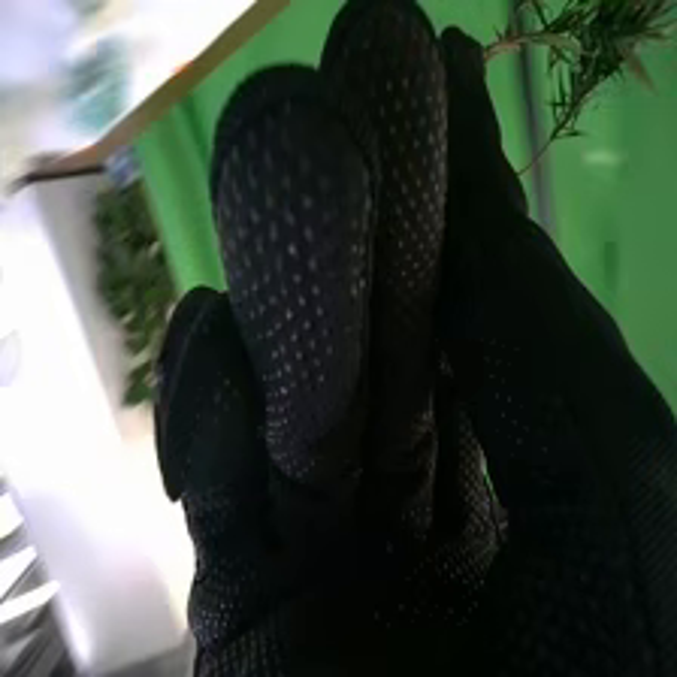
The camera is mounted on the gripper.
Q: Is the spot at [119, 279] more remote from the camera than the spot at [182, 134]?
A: Yes.
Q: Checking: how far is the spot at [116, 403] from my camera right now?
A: 2.66 m.
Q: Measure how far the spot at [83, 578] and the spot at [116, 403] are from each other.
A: 0.97 m.
